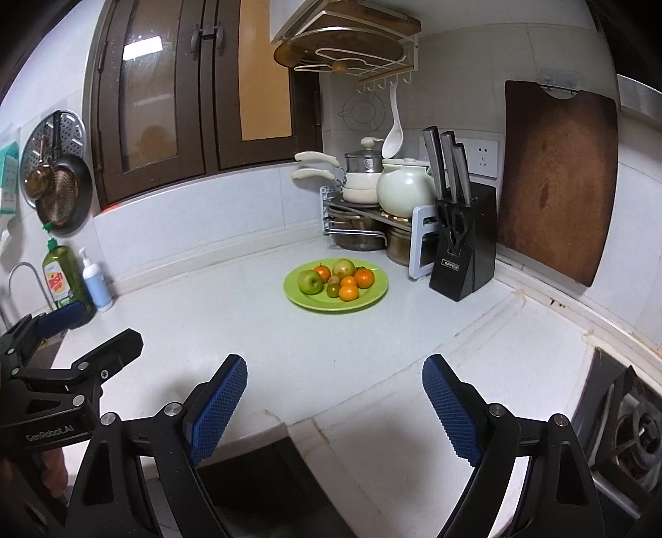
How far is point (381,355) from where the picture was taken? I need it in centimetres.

37.3 centimetres

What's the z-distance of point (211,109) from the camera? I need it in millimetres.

564 millimetres

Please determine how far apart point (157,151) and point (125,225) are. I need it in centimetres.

23.8 centimetres

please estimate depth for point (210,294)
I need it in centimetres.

55.4 centimetres

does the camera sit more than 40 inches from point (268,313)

No

